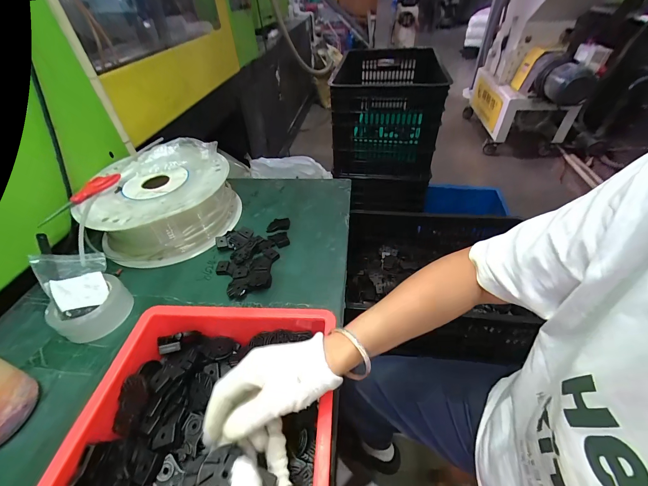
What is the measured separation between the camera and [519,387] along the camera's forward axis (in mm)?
339

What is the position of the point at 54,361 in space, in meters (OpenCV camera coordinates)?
(-0.411, 0.181, 0.438)

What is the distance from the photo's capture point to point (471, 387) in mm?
500

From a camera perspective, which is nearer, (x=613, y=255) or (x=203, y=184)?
(x=613, y=255)

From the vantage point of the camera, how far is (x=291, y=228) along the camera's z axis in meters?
0.634

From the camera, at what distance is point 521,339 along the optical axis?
647 mm

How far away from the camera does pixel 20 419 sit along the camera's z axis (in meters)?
0.366

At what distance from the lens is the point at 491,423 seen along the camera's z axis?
1.334 feet

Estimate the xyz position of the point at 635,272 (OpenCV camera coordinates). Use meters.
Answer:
(0.247, 0.023, 0.228)

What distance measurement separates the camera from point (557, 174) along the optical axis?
1653mm

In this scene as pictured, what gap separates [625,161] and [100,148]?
2224 millimetres

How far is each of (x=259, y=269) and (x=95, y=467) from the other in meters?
0.322

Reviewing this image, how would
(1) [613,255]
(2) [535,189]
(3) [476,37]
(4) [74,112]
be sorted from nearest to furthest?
(1) [613,255]
(4) [74,112]
(2) [535,189]
(3) [476,37]

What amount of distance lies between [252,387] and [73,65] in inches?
29.49

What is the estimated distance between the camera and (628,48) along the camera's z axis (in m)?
1.351

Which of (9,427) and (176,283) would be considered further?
(176,283)

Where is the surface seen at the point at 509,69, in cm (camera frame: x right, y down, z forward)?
(106.1, -99.5, 164.7)

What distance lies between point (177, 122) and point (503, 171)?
6.306 feet

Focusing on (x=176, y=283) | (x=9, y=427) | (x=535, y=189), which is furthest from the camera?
(x=535, y=189)

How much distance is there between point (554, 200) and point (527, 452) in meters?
1.819

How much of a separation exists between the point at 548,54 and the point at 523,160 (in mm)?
550

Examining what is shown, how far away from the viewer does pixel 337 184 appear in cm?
74.4
